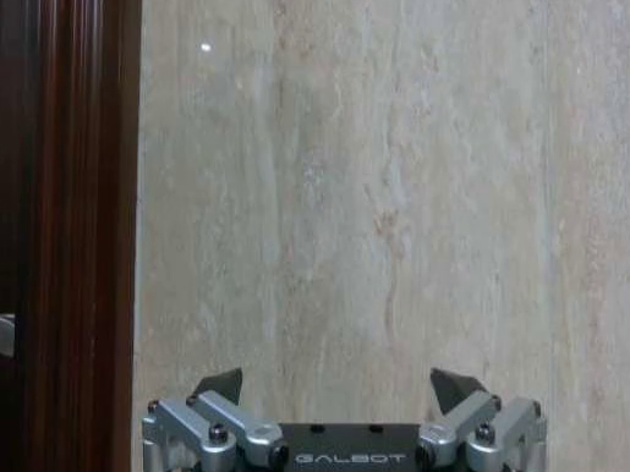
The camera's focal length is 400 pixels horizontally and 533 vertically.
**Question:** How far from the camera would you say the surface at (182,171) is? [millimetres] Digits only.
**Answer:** 231

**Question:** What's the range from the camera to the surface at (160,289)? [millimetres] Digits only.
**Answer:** 227

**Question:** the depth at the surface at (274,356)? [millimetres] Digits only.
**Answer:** 223

